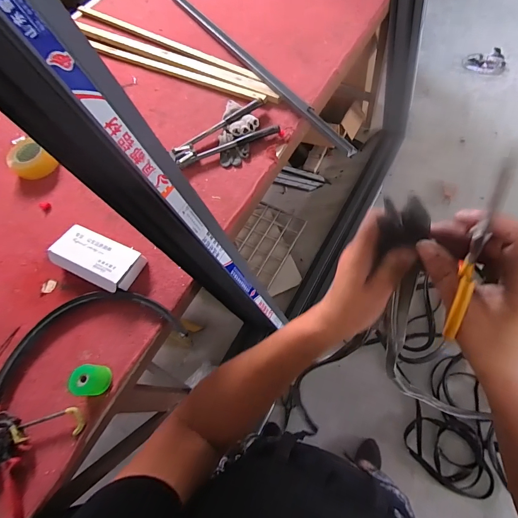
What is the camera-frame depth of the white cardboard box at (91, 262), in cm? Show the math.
Edge pixels: (58, 239), (136, 278)
True size across the line of sight ≈ 22.4 cm
Apparent size = √((136 - 58)² + (278 - 239)²) = 87 px
Focal length ≈ 330 px
Depth = focal length · true size / apparent size = 330 · 22.4 / 87 = 85.0 cm
